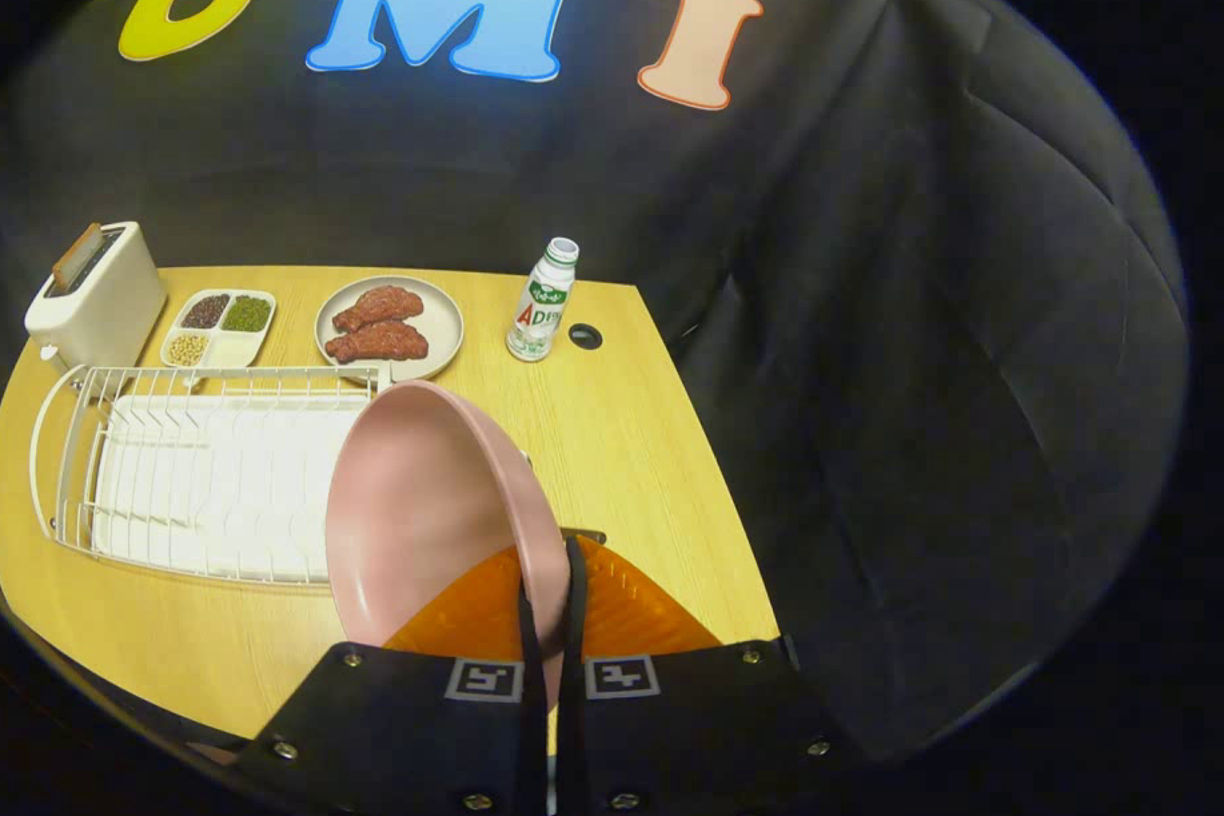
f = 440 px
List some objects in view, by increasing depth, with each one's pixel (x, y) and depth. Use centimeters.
white divided tray: [226, 350], 47.0 cm
fried chicken drumstick: [385, 339], 55.0 cm
white bottle: [534, 325], 55.5 cm
fried chicken drumstick: [382, 303], 58.9 cm
white round plate: [441, 321], 61.3 cm

